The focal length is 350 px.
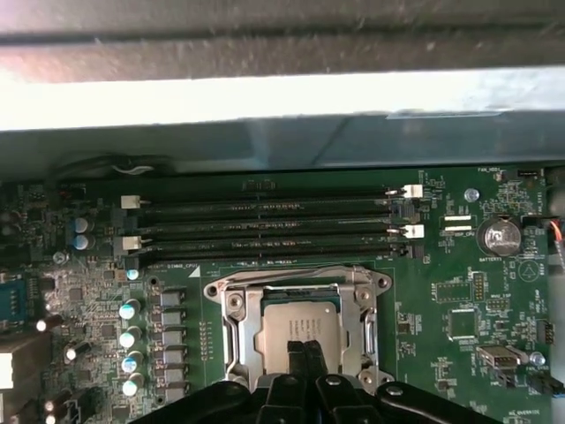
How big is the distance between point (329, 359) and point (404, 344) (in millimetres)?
45

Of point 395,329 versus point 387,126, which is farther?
point 395,329

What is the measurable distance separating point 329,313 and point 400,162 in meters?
0.09

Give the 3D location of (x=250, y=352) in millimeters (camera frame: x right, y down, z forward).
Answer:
(-17, 72, 185)

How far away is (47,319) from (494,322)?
24.4 cm

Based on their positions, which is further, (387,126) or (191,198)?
(191,198)

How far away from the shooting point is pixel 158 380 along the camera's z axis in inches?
7.49

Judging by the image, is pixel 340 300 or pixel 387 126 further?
pixel 340 300

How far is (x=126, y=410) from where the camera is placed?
190 mm

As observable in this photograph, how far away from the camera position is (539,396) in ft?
0.65

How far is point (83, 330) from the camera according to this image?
0.19 metres

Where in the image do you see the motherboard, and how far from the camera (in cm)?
(459, 292), 19.5 cm

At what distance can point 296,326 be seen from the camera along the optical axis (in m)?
0.18

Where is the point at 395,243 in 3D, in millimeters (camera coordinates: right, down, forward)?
(61, 15, 187)

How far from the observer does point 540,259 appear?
19.6cm

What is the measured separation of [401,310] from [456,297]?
1.28 inches

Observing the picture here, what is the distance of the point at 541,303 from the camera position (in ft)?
0.65

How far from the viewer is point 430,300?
0.19m
